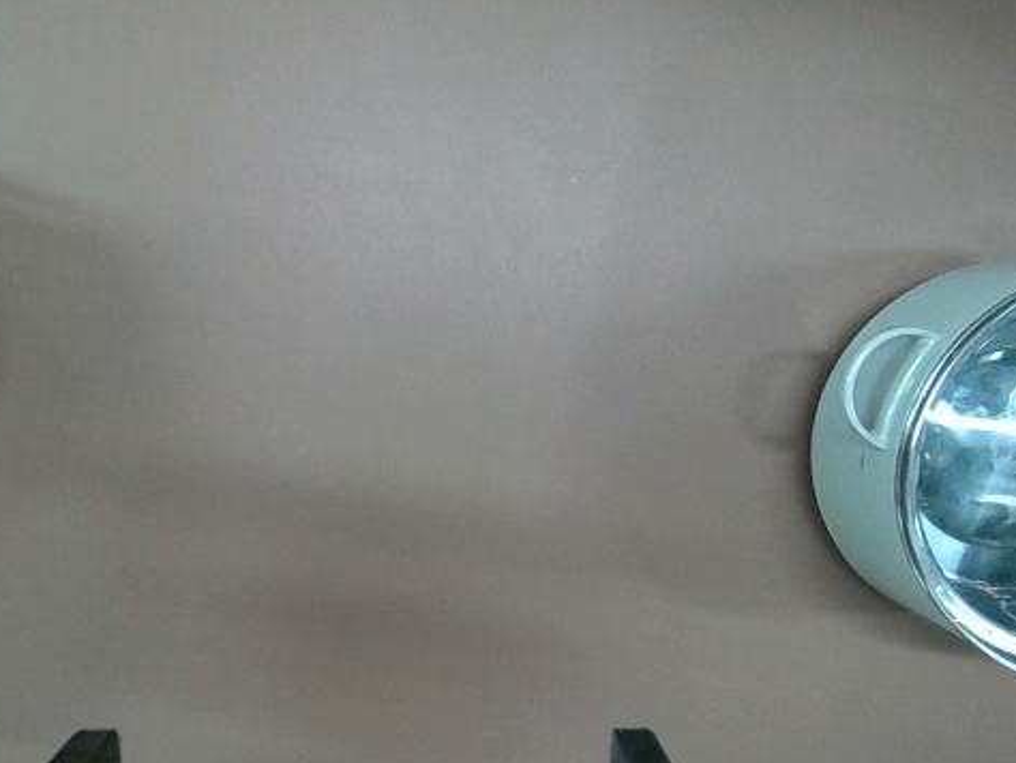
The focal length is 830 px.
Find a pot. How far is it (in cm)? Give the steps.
Location: (864, 449)
Edges: (954, 271), (954, 633)
Size in pixels = 633 - 271 = 362 px
Physical size: about 22.3 cm
Depth = focal length * physical size / size in pixels = 830 * 22.3 / 362 = 51.1 cm
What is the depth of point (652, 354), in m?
0.591
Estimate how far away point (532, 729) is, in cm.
63.0
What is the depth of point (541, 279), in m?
0.587
